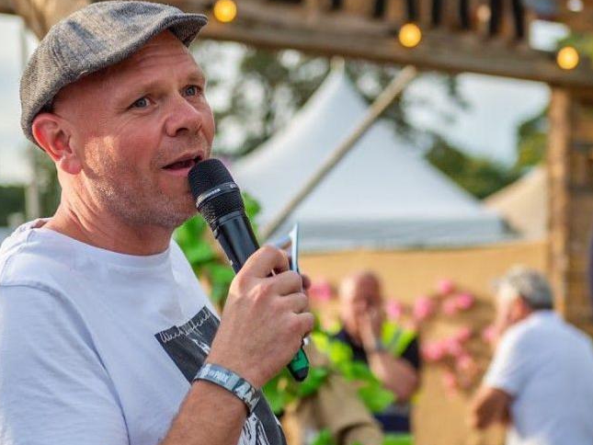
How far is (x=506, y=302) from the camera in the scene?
5448 millimetres

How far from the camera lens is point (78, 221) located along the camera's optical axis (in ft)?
5.60

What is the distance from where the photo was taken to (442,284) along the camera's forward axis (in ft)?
24.9

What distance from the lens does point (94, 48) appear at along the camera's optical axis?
1.62m

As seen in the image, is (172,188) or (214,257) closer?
(172,188)

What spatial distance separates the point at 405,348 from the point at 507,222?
676 centimetres

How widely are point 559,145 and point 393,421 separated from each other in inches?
77.6

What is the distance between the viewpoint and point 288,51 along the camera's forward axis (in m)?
5.89

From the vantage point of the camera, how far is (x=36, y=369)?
150 centimetres

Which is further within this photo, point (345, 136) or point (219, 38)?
point (345, 136)

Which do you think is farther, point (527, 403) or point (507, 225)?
point (507, 225)

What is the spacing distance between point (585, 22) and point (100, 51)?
569 centimetres

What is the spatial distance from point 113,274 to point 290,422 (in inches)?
234

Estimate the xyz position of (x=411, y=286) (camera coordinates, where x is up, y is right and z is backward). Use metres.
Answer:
(-0.38, 0.69, -7.82)

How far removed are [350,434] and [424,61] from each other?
2.48 m

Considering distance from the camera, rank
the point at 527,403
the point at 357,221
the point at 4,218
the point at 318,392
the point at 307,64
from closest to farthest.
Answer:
the point at 318,392
the point at 527,403
the point at 357,221
the point at 307,64
the point at 4,218

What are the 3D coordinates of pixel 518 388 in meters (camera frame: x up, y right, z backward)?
(-0.65, 0.87, -5.10)

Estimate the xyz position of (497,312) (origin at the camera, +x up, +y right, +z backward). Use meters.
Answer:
(-0.50, 1.13, -7.26)

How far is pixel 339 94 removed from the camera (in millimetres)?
12763

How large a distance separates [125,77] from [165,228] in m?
0.20

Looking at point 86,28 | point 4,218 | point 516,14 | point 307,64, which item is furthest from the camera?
point 4,218

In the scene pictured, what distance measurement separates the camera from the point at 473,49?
6.28 metres

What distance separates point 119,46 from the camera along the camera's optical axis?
1604 millimetres
